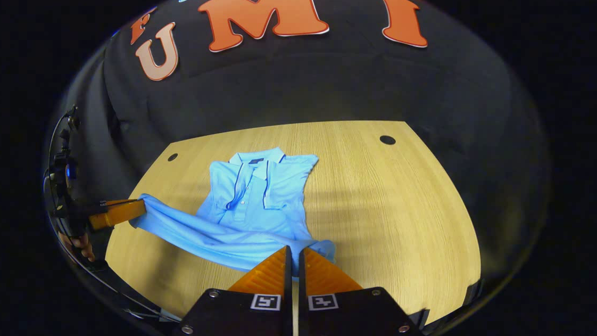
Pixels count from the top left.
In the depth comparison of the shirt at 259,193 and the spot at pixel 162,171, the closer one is the shirt at 259,193.
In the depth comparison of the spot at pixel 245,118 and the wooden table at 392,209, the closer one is the wooden table at 392,209.
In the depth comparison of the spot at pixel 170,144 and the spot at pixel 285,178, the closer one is the spot at pixel 285,178.
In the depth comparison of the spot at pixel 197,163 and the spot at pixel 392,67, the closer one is the spot at pixel 392,67.
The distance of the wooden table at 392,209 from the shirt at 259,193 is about 28 cm.
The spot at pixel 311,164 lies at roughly 40 cm from the camera.
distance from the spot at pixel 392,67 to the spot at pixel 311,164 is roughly 42 cm
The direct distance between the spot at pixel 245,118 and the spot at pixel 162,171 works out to 40 cm.
